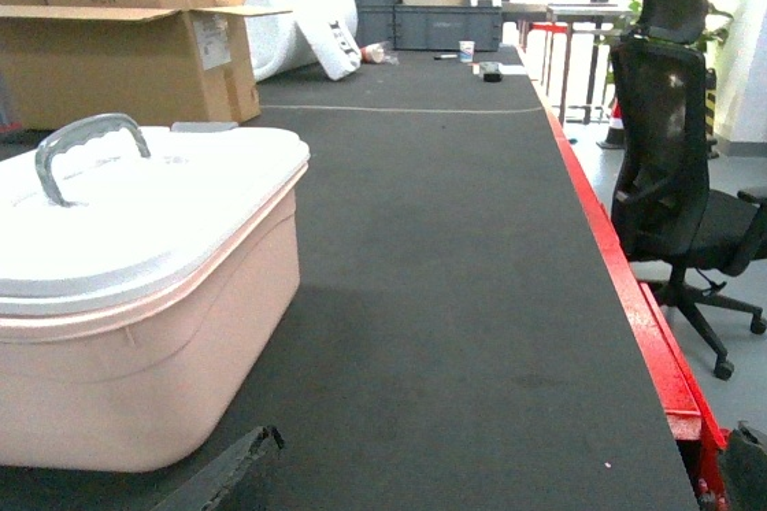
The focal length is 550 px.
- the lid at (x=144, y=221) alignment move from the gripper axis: left: 20 centimeters; down: 4 centimeters
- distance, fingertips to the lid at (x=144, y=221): 31 centimeters
